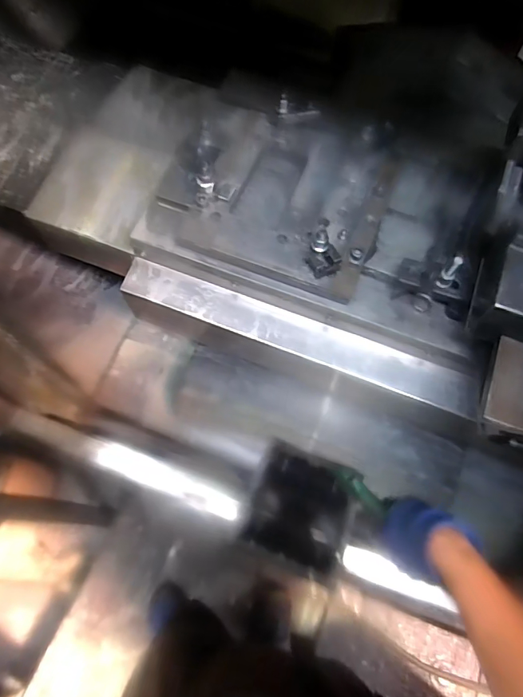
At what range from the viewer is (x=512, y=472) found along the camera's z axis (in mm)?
1013

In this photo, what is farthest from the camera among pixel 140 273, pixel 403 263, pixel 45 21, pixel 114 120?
pixel 45 21

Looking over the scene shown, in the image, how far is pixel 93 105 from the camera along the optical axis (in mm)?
1025

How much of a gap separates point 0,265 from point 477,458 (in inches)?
52.76

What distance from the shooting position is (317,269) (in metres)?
0.769

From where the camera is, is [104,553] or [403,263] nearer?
[403,263]

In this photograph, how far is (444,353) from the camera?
0.787m

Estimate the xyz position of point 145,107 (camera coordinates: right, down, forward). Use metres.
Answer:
(-0.250, -0.523, 1.002)

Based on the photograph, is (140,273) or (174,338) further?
(174,338)

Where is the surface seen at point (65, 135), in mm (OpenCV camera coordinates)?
(-426, -464, 1006)

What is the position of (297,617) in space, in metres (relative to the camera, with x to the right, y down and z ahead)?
(0.097, 0.725, 1.203)

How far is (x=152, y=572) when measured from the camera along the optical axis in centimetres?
124.9

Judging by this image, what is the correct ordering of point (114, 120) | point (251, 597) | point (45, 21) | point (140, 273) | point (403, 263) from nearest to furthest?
point (403, 263) → point (140, 273) → point (114, 120) → point (251, 597) → point (45, 21)

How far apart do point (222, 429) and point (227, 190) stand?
0.520 meters

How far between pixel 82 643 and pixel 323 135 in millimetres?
1382

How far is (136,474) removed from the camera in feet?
4.255

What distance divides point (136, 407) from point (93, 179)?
1.658 feet

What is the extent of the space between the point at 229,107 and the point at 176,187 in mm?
296

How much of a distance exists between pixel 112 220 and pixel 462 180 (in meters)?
0.668

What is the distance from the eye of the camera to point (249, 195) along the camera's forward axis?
856mm

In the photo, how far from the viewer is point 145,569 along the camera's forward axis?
49.22 inches

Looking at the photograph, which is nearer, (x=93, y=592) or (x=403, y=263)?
(x=403, y=263)

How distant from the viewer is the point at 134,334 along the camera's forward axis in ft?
3.930
